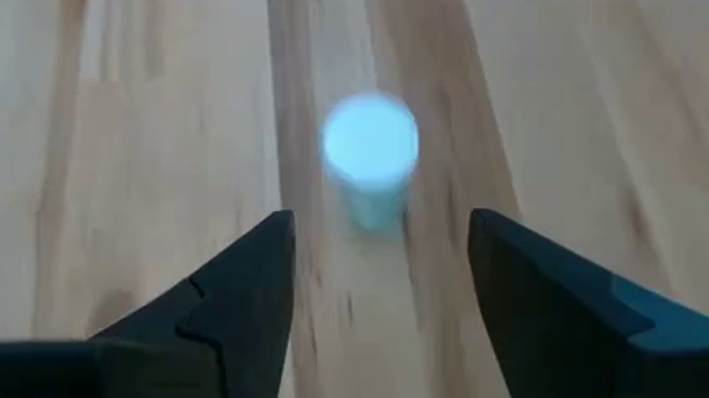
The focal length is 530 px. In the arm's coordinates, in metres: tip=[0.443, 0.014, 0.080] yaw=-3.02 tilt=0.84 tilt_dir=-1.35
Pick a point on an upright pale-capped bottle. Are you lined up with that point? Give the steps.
Upright pale-capped bottle: at (373, 156)
Going straight down, the gripper lands at: (395, 304)
Error right in the image ≈ -0.004 m
Error up in the image ≈ 0.028 m
Image right, in the arm's axes = (cos(yaw), sin(yaw)) = (cos(-3.02), sin(-3.02)) = (-0.993, -0.121)
Image up, in the arm's axes = (-sin(yaw), cos(yaw)) = (0.121, -0.993)
Move = error right * image right + error up * image up = -0.004 * (-0.993, -0.121) + 0.028 * (0.121, -0.993) = (0.007, -0.027) m
Goal = tip + move = (0.443, 0.014) + (0.007, -0.027) = (0.450, -0.013) m
Length of the move = sqrt(0.007^2 + (-0.027)^2) = 0.028 m
Lined up (within 0.02 m)? 0.028 >= 0.02, so no
